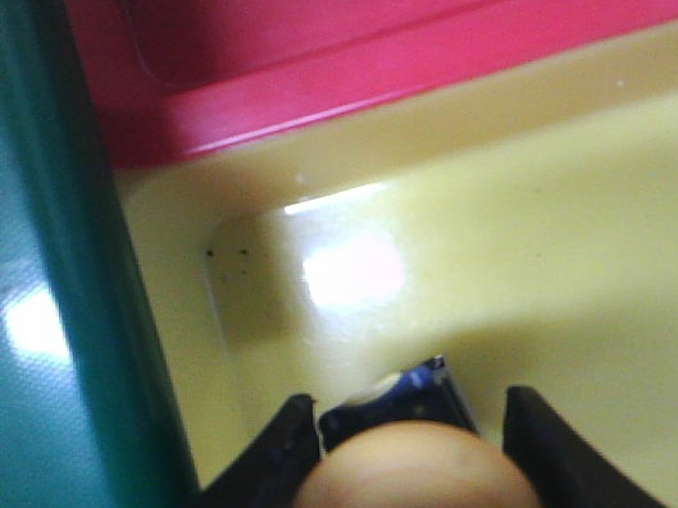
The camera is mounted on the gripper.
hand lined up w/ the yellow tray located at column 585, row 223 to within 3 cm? Nope.
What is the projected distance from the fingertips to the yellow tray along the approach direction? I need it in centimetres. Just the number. 6
